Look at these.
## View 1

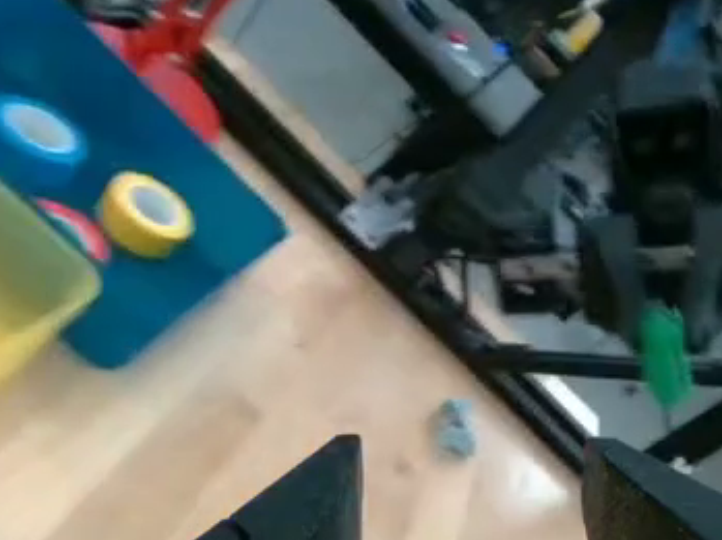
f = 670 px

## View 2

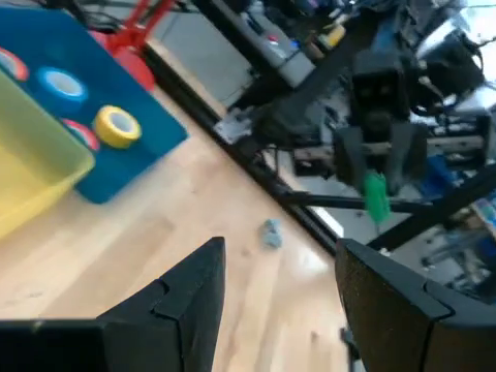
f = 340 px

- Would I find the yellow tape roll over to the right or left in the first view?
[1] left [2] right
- 1
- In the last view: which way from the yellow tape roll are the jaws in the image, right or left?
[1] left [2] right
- 2
